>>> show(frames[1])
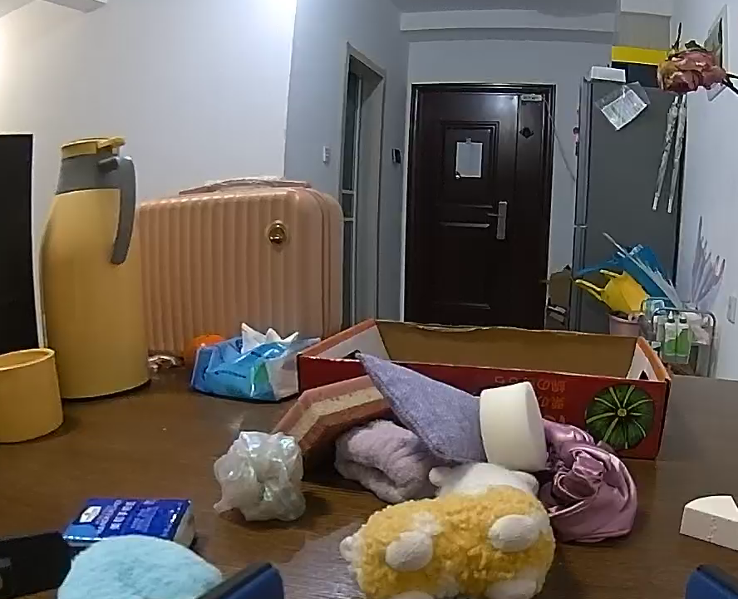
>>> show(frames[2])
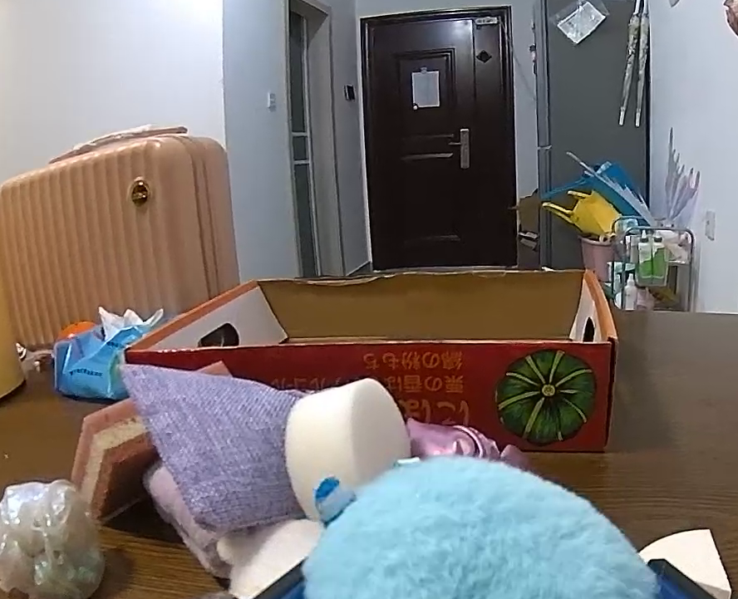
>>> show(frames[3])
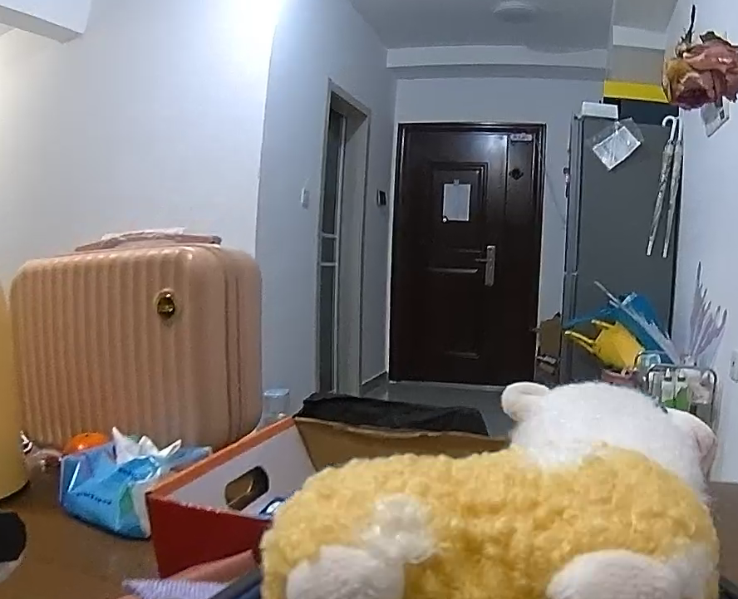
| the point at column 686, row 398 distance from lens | 177.3cm. |
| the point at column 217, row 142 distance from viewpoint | 298.2cm. |
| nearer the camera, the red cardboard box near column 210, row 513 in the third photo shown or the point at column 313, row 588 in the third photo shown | The point at column 313, row 588 in the third photo shown. |
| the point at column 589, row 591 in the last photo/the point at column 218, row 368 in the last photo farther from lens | The point at column 218, row 368 in the last photo. |
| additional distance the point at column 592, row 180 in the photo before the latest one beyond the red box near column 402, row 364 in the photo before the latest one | 222.4cm. |
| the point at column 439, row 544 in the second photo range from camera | 11.0cm. |
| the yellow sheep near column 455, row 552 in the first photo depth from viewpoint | 27.0cm. |
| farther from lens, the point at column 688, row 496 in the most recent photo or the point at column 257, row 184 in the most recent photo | The point at column 257, row 184 in the most recent photo. |
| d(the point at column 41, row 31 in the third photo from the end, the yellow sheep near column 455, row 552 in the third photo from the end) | 447.8cm. |
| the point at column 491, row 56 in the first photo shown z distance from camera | 480.2cm. |
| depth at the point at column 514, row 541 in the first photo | 26.5cm. |
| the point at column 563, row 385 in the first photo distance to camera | 48.8cm. |
